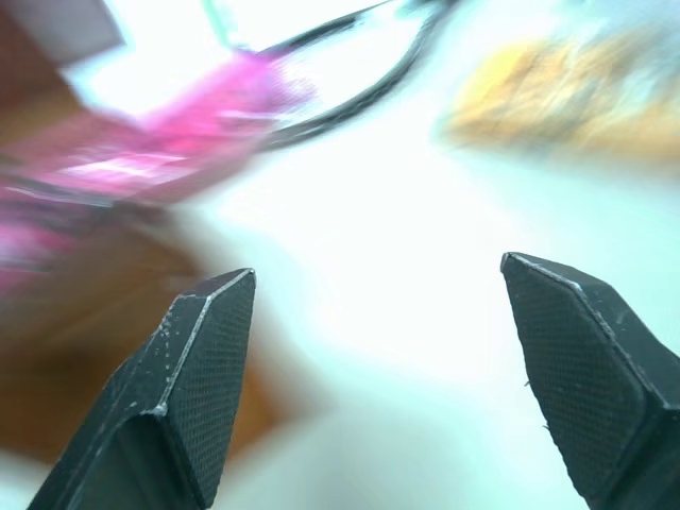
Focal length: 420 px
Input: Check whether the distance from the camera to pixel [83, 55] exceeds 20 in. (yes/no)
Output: No
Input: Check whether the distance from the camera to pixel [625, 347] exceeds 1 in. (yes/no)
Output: Yes
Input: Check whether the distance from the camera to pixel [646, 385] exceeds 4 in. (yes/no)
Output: No
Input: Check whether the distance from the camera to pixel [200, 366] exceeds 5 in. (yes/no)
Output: No
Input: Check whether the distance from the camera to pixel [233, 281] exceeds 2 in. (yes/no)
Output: Yes
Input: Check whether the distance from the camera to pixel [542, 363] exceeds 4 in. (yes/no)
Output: No
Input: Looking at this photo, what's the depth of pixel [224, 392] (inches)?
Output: I'd estimate 3.0 in.
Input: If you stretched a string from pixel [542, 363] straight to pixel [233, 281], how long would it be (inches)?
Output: Close to 2.5 in.
